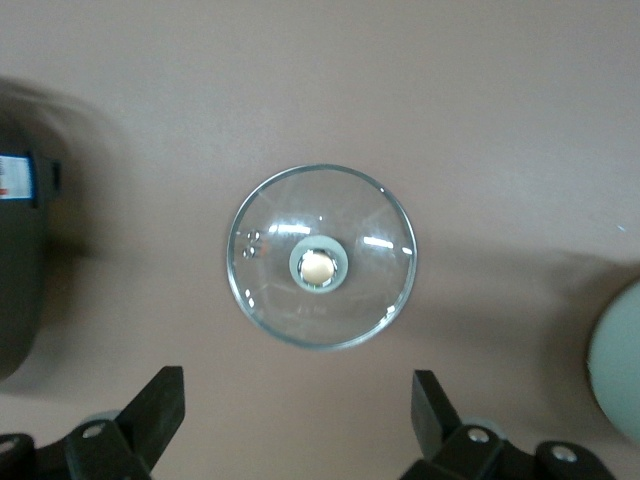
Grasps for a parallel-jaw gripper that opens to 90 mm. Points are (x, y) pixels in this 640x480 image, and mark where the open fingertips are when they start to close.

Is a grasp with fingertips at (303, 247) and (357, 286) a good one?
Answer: No

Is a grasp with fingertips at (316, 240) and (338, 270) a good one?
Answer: No

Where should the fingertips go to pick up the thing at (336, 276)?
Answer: [[284, 254], [355, 266]]

